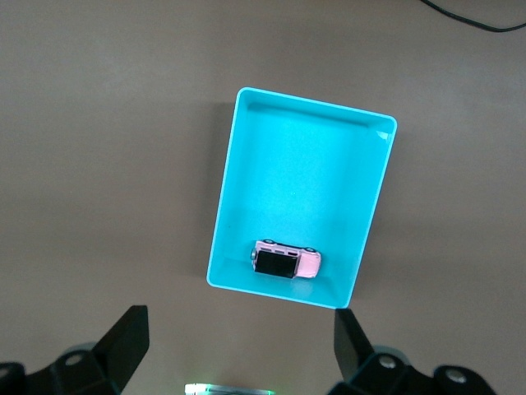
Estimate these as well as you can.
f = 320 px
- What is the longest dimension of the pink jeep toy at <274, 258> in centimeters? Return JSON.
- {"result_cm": 12.5}
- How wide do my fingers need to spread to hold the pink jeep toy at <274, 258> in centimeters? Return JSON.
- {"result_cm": 5.5}
